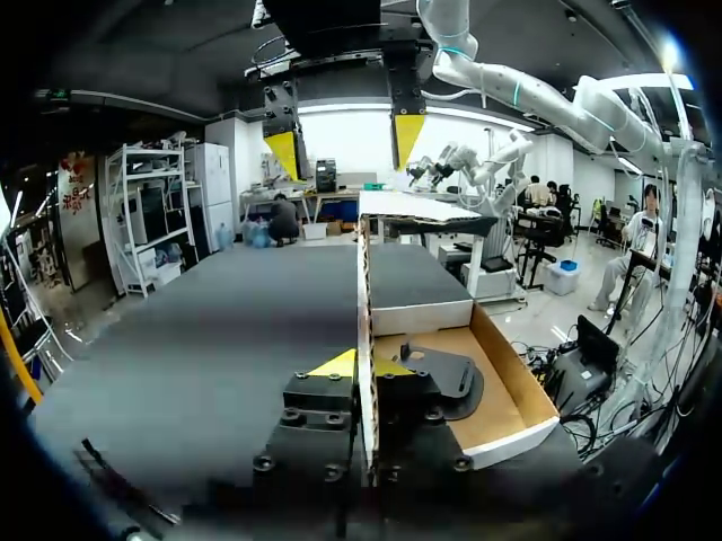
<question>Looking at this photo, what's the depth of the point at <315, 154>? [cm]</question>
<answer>Roughly 445.6 cm from the viewpoint.</answer>
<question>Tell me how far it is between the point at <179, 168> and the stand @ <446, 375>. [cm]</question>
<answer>About 393.8 cm.</answer>
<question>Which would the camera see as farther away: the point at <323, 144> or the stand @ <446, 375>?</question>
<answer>The point at <323, 144> is the farther one.</answer>
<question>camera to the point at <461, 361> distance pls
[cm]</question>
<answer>Its depth is about 20.1 cm.</answer>
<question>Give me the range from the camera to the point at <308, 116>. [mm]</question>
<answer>4157 mm, roughly.</answer>
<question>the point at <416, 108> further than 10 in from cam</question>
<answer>No</answer>
